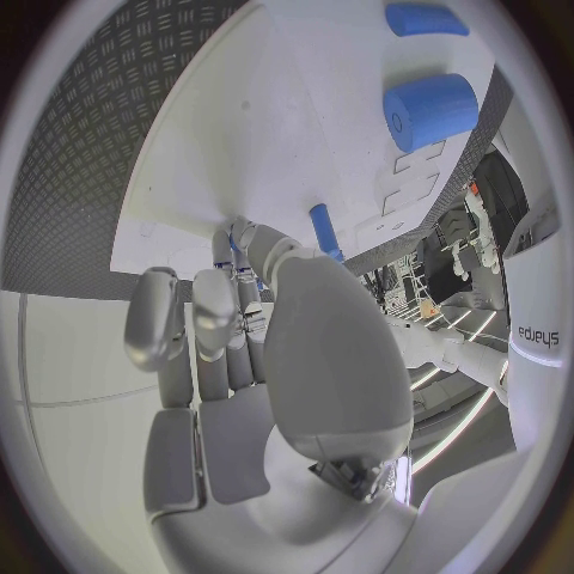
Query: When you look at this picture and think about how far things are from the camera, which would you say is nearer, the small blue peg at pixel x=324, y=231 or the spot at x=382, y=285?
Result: The small blue peg at pixel x=324, y=231.
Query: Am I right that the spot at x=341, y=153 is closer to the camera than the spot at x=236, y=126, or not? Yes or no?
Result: No.
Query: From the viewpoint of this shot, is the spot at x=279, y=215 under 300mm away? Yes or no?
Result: Yes.
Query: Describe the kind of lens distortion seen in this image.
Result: Strong fisheye distortion
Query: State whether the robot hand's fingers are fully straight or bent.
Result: The robot hand's fingers are bent.
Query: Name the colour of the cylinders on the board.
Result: Blue
